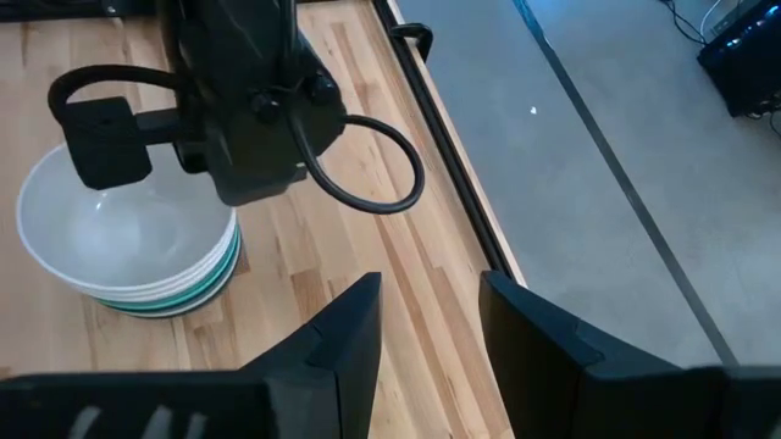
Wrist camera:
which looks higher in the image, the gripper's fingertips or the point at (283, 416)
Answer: the gripper's fingertips
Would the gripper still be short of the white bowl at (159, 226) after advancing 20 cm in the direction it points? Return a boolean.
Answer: true
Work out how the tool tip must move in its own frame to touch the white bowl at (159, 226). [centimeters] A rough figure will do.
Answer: 25 left, then 9 down, then 28 forward
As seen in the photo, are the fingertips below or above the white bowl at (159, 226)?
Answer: below
